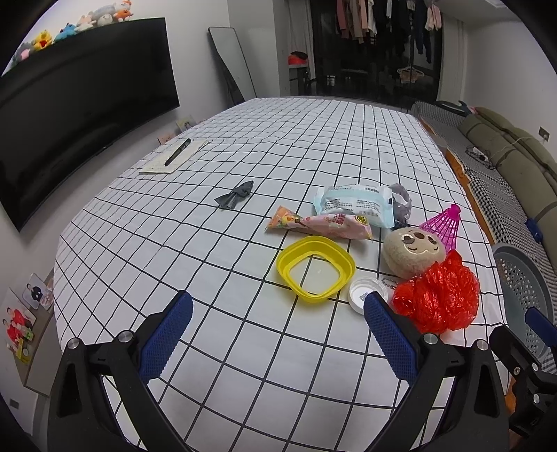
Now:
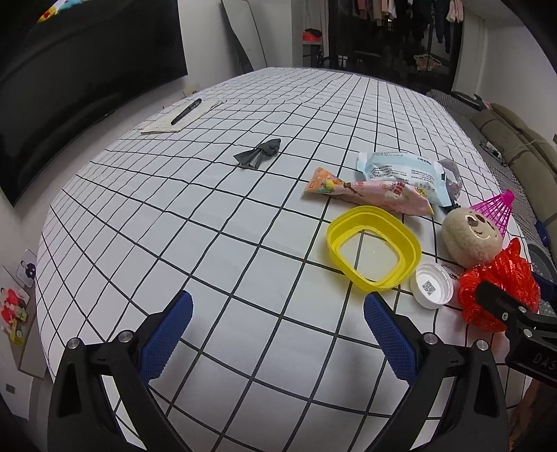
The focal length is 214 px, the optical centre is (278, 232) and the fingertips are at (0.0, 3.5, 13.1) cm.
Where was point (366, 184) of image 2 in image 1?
[313, 218]
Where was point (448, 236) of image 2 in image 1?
[385, 254]
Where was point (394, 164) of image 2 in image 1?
[343, 197]
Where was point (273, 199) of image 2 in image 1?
[244, 234]
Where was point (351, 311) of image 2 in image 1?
[295, 316]
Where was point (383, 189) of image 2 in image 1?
[326, 221]
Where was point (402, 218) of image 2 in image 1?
[349, 242]
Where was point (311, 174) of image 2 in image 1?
[274, 211]
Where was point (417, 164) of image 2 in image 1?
[363, 194]
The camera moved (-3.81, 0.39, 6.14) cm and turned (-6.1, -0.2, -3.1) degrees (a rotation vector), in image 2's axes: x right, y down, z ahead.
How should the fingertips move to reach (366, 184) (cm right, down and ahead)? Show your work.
In image 1: (313, 218)
Lens distortion: too large to triangulate
Estimated depth ≈ 17.8 cm
Right of the camera ≈ 7.9 cm
Down from the camera ≈ -4.4 cm
Offset = (right, down, depth) − fingertips = (7.9, -4.4, 17.8) − (0.0, 3.5, 13.1) = (7.9, -7.9, 4.7) cm
Is that point where the fingertips would close? no
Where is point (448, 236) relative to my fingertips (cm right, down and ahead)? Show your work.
In image 1: (385, 254)
Lens distortion: too large to triangulate
Estimated depth ≈ 14.8 cm
Right of the camera ≈ 15.2 cm
Down from the camera ≈ 0.4 cm
Offset = (right, down, depth) − fingertips = (15.2, 0.4, 14.8) − (0.0, 3.5, 13.1) = (15.2, -3.1, 1.7) cm
Is that point where the fingertips would close? no
